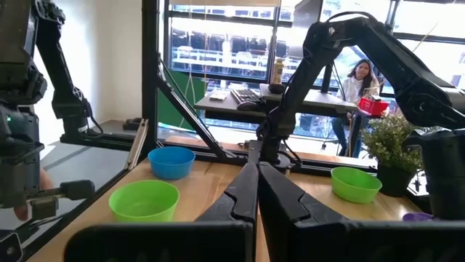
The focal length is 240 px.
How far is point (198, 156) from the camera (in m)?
0.705
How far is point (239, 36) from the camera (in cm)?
328.4
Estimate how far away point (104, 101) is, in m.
3.411
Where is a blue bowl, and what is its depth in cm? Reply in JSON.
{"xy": [171, 159], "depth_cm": 64.8}
